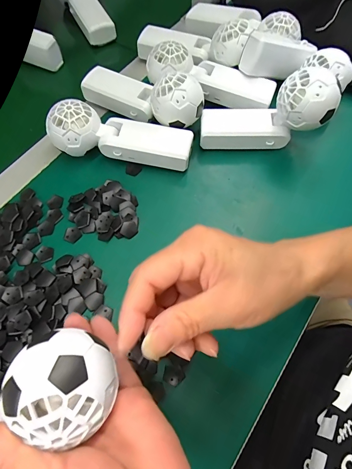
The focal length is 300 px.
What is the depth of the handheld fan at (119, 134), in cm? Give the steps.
Edge pixels: (45, 119), (188, 160)
Physical size ≈ 17.6 cm
Size in pixels = √((188 - 45)² + (160 - 119)²) = 149 px
Distance from the camera = focal length × physical size / size in pixels = 300 × 17.6 / 149 = 35.4 cm
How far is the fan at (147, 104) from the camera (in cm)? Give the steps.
Edge pixels: (81, 88), (204, 103)
Physical size ≈ 15.7 cm
Size in pixels = √((204 - 81)² + (103 - 88)²) = 124 px
Distance from the camera = focal length × physical size / size in pixels = 300 × 15.7 / 124 = 38.0 cm
